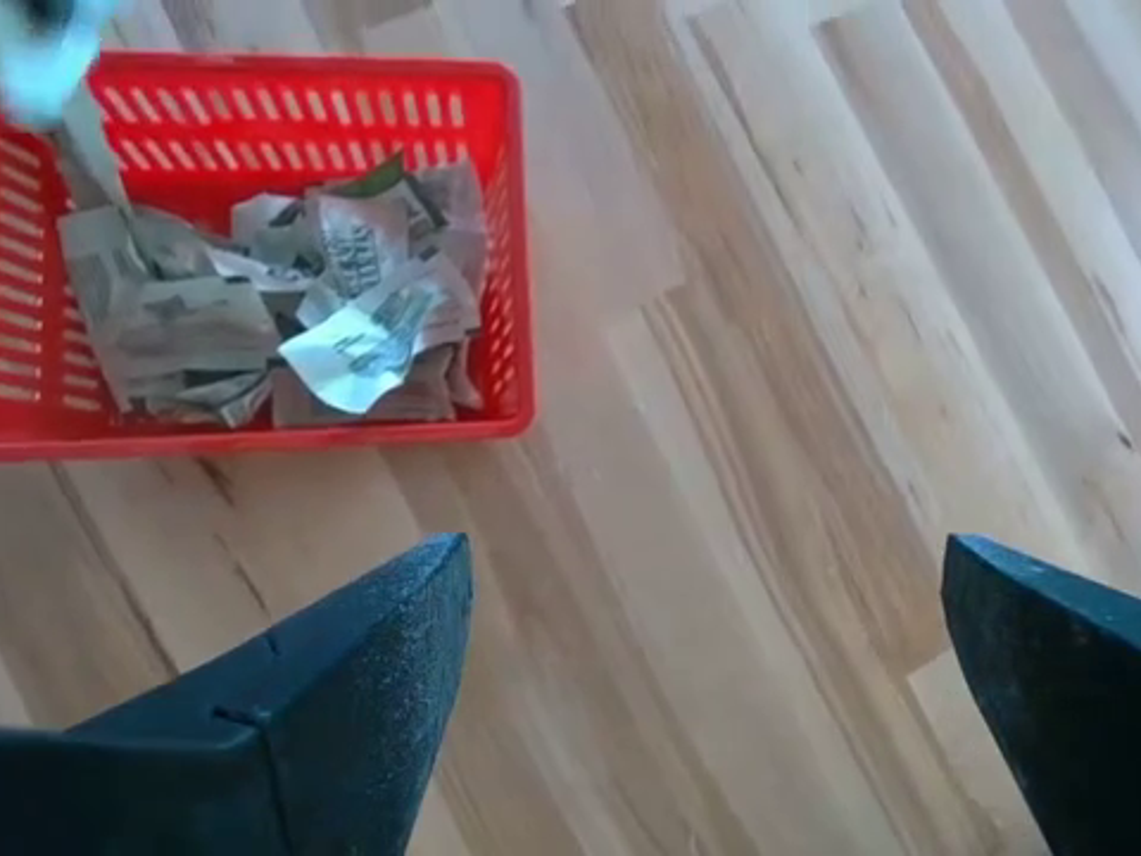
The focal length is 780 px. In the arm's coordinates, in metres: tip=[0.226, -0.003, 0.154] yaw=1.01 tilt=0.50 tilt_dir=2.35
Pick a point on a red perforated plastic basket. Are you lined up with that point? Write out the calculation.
Red perforated plastic basket: pixel (234, 129)
Spot straight below the gripper: (617, 542)
Offset right in the picture ≈ -0.125 m
Offset up in the picture ≈ 0.130 m
Picture right, in the arm's axes = (cos(yaw), sin(yaw)) = (cos(1.01), sin(1.01)) = (0.532, 0.847)
Picture up, in the arm's axes = (-sin(yaw), cos(yaw)) = (-0.847, 0.532)
Move = offset right × picture right + offset up × picture up = -0.125 × (0.532, 0.847) + 0.130 × (-0.847, 0.532) = (-0.177, -0.037) m
New position = tip + move = (0.226, -0.003) + (-0.177, -0.037) = (0.049, -0.040) m
Distance to move = √((-0.177)² + (-0.037)²) = 0.181 m
Lined up (within 0.02 m)? 0.181 ≥ 0.02, so no
